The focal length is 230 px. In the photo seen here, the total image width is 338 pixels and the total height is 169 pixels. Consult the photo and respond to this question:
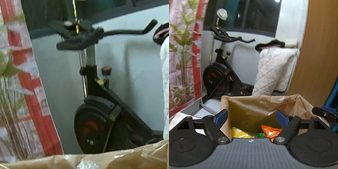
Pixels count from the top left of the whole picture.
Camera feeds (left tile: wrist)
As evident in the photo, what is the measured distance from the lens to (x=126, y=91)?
148.2cm

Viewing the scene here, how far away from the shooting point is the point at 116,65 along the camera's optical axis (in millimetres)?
1503

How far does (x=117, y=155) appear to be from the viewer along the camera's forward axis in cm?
28.6

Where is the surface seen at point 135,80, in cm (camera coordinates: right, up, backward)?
(31.5, 2.5, -141.8)

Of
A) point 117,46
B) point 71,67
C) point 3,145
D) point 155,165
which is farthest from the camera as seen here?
point 71,67

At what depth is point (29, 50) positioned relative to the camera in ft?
3.640

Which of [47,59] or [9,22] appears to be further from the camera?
[47,59]

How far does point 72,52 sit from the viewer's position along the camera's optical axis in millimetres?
1659

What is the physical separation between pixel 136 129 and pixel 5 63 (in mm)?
715

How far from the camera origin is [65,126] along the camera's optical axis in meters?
1.586

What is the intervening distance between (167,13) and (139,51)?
0.999 feet

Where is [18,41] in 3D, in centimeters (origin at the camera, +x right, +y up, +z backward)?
(-31.6, 21.4, -107.5)

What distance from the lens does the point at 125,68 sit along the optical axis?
1.449 m

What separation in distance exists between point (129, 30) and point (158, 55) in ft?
0.712

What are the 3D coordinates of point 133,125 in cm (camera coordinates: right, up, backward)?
(24.7, -20.3, -112.9)

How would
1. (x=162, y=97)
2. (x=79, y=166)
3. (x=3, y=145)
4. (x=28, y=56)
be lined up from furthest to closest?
(x=162, y=97) → (x=28, y=56) → (x=3, y=145) → (x=79, y=166)

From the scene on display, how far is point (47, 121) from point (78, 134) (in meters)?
0.407

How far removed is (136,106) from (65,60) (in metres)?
0.593

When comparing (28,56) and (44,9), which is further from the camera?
(44,9)

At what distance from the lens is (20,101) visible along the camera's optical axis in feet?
3.523

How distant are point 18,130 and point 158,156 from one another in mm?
904

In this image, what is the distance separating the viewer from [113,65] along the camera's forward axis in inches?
60.12

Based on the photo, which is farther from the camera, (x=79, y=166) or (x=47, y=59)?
(x=47, y=59)
